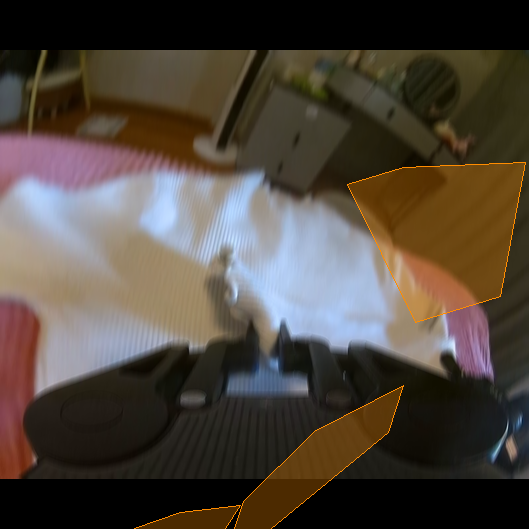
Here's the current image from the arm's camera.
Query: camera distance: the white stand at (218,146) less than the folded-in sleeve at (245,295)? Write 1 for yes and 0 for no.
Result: 0
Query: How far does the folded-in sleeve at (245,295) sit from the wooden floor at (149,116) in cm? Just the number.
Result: 162
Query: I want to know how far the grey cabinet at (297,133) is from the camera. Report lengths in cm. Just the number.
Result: 99
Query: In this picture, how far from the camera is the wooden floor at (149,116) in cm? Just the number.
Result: 120
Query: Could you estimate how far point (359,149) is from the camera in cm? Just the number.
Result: 144
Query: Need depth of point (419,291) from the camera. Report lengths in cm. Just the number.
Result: 33
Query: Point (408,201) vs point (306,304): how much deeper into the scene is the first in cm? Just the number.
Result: 122
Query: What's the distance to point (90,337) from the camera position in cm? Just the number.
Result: 13
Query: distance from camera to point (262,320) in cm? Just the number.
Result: 13
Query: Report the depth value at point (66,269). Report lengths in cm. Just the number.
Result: 13
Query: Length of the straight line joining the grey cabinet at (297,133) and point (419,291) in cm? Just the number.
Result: 93
